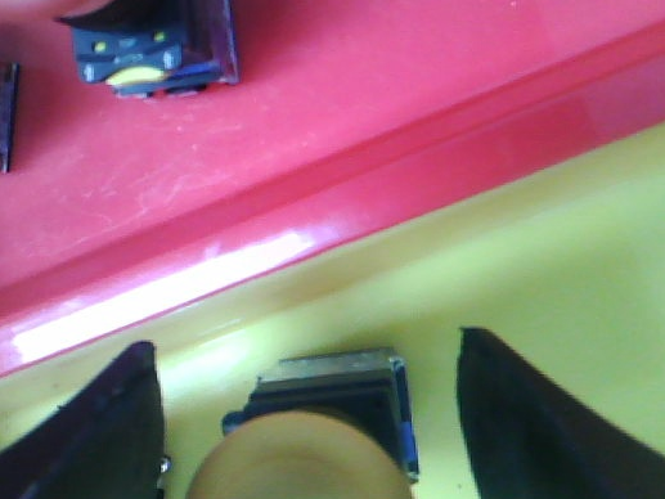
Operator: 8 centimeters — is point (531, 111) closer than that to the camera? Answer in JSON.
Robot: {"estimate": false}
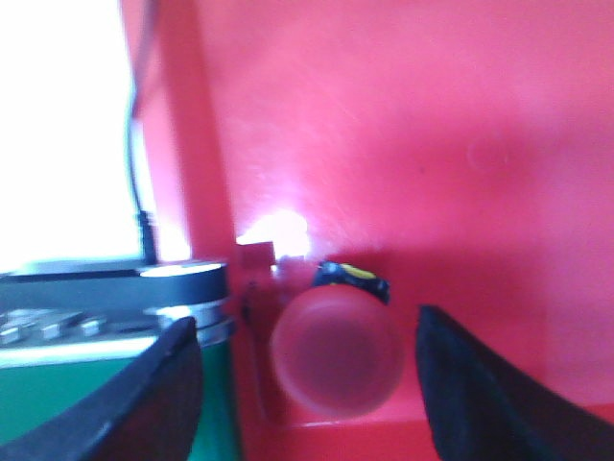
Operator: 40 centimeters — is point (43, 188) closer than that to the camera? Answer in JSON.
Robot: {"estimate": true}
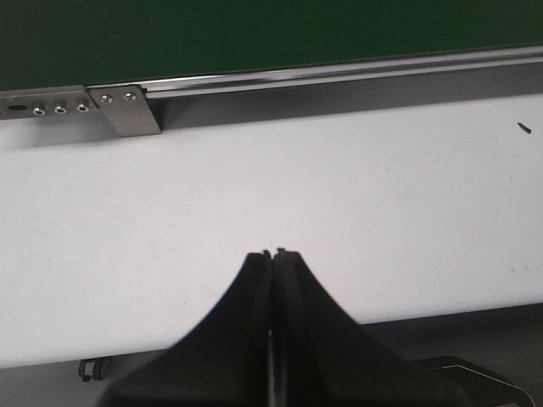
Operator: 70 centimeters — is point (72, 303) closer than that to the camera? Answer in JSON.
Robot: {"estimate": true}
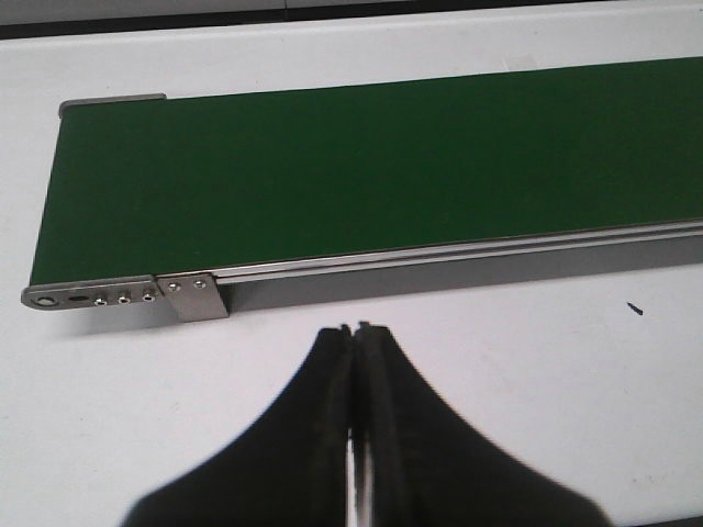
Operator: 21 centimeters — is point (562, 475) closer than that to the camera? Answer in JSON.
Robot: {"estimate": false}
